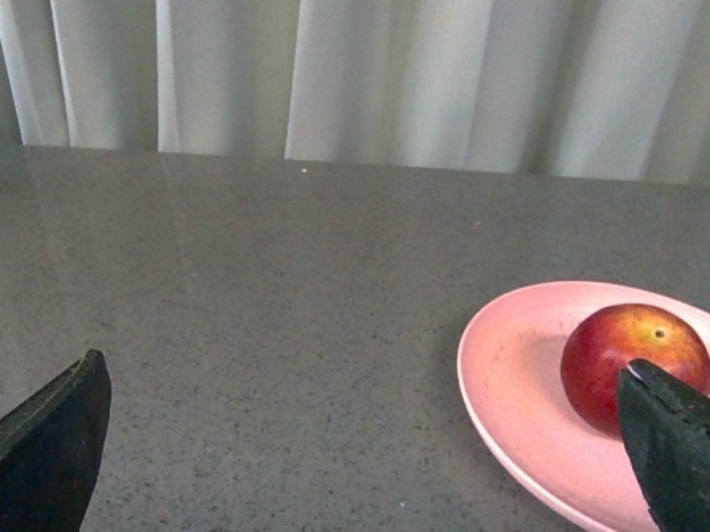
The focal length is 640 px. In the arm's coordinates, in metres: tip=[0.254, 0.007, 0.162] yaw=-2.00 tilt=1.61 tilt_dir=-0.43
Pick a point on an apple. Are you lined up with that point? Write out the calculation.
Apple: pixel (615, 335)
Where the gripper would land, going straight down: below the image
Offset right in the image ≈ 0.179 m
Offset up in the image ≈ 0.217 m
Image right, in the arm's axes = (cos(yaw), sin(yaw)) = (cos(-2.00), sin(-2.00)) = (-0.416, -0.909)
Image up, in the arm's axes = (-sin(yaw), cos(yaw)) = (0.909, -0.416)
Move = offset right × image right + offset up × image up = 0.179 × (-0.416, -0.909) + 0.217 × (0.909, -0.416) = (0.123, -0.253) m
Target = tip + move = (0.254, 0.007) + (0.123, -0.253) = (0.377, -0.246) m
Distance to move = √(0.123² + (-0.253)²) = 0.281 m
Lined up (within 0.02 m)? 0.281 ≥ 0.02, so no
